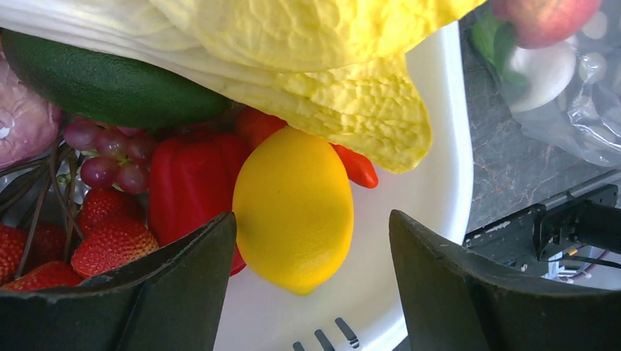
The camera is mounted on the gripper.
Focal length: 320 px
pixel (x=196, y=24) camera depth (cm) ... 9
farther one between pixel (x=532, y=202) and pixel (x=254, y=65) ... pixel (x=532, y=202)
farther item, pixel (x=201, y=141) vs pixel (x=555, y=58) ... pixel (x=555, y=58)
